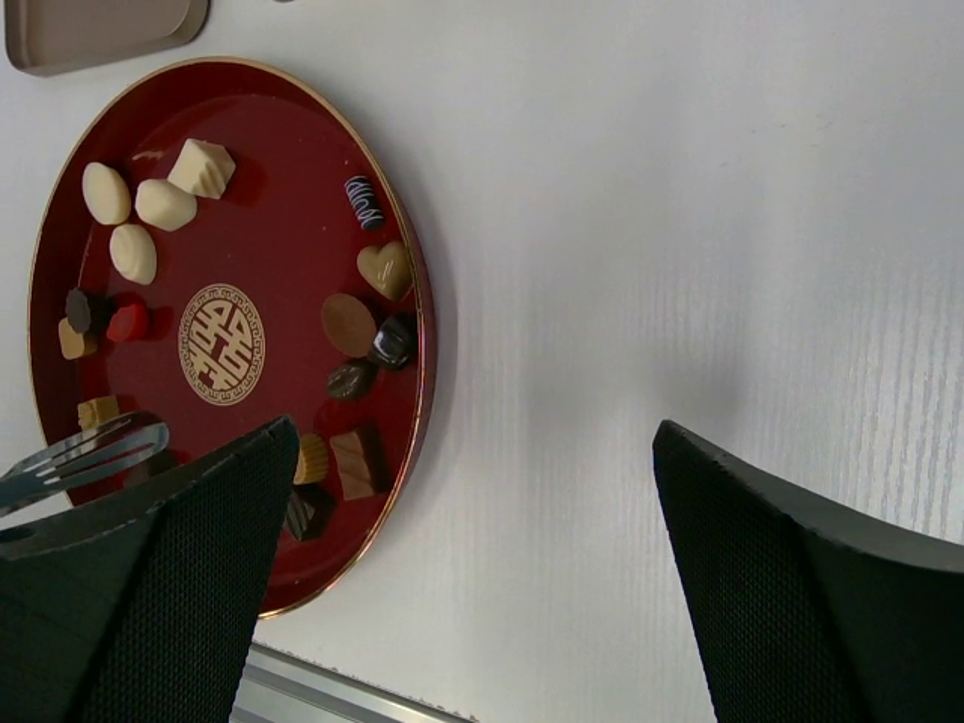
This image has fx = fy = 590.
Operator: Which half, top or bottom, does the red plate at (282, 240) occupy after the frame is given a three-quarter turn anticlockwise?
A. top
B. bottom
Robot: A
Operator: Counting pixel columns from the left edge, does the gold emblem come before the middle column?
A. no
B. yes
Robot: B
